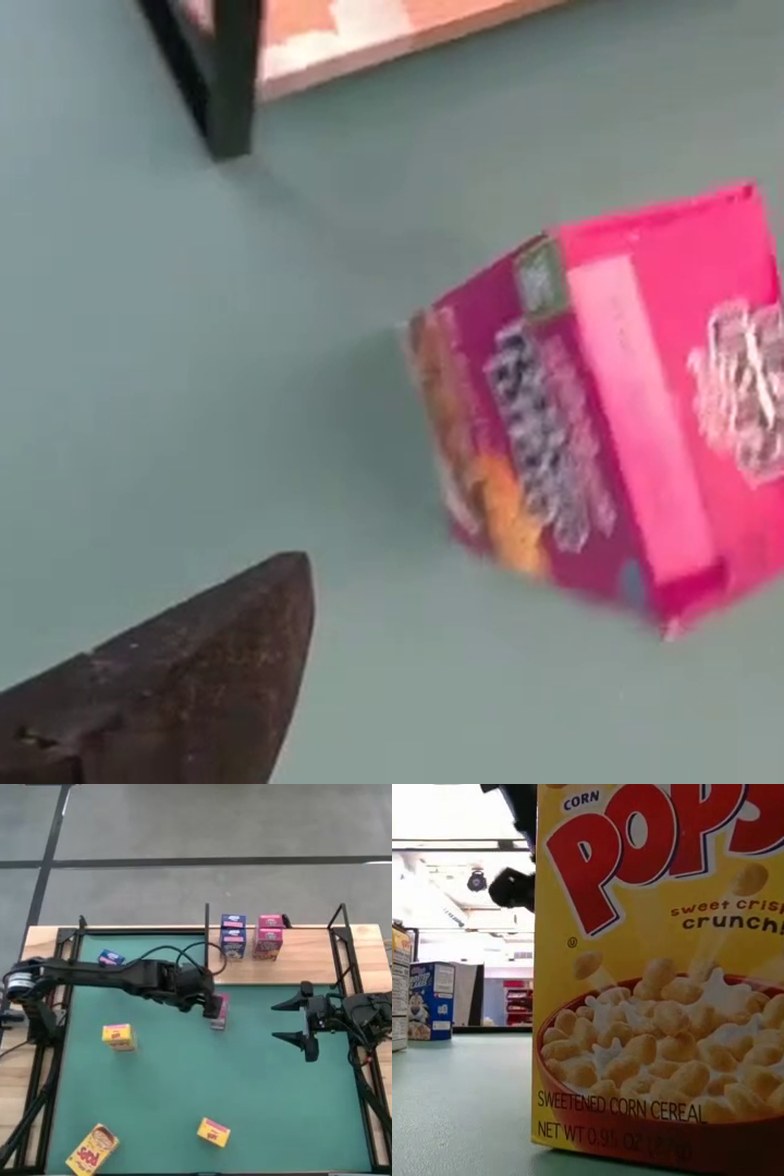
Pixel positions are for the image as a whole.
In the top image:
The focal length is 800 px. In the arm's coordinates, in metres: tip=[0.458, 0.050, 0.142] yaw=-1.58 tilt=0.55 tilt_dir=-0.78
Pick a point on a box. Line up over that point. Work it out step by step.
Box: at (626, 405)
Going straight down, the gripper lands at: (366, 528)
Offset right in the image ≈ 0.016 m
Offset up in the image ≈ 0.027 m
Image right, in the arm's axes = (cos(yaw), sin(yaw)) = (cos(-1.58), sin(-1.58)) = (-0.009, -1.000)
Image up, in the arm's axes = (-sin(yaw), cos(yaw)) = (1.000, -0.009)
Move = offset right × image right + offset up × image up = 0.016 × (-0.009, -1.000) + 0.027 × (1.000, -0.009) = (0.027, -0.016) m
New position = tip + move = (0.458, 0.050) + (0.027, -0.016) = (0.485, 0.034) m
Distance to move = √(0.027² + (-0.016)²) = 0.031 m
Already lined up (within 0.02 m)? 0.031 ≥ 0.02, so no
